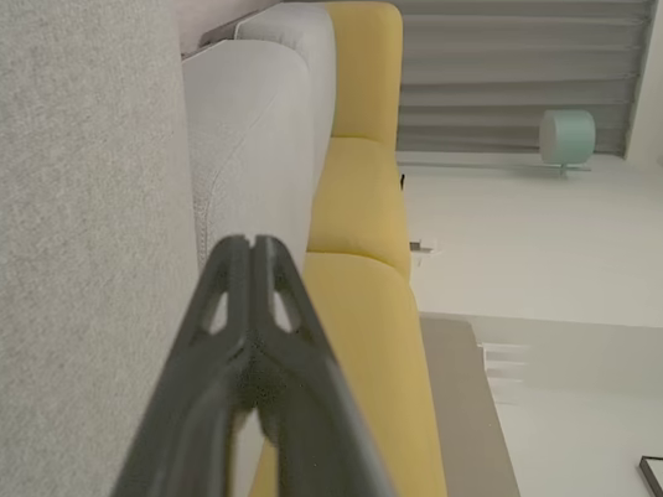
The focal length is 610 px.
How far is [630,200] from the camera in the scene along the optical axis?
3.183 m

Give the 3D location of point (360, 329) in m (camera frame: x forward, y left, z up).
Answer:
(1.456, -0.063, -0.186)

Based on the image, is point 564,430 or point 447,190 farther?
point 447,190

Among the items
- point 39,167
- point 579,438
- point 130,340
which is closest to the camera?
point 39,167

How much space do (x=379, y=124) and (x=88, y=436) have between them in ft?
8.866

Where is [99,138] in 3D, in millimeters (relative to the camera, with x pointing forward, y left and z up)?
(244, 98, 47)

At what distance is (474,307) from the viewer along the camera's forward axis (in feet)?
7.114

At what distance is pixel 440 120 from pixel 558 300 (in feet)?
5.970

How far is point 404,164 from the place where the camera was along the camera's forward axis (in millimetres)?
3629

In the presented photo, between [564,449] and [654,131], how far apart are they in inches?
96.14

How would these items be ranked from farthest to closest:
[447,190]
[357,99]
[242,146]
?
[447,190]
[357,99]
[242,146]

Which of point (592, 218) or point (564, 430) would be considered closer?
point (564, 430)

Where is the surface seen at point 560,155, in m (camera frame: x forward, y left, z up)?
(3.283, -1.174, 0.489)

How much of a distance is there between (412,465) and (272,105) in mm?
670

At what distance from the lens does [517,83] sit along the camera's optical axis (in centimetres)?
365.7

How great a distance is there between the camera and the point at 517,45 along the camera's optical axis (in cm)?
356.1

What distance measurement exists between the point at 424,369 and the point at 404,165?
90.43 inches

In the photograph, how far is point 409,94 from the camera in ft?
12.148

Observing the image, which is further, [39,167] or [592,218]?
[592,218]

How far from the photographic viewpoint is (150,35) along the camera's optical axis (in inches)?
12.15

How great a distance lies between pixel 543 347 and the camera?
2134mm

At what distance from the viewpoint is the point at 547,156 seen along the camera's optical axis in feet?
11.011

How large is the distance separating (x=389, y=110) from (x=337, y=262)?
130.4cm
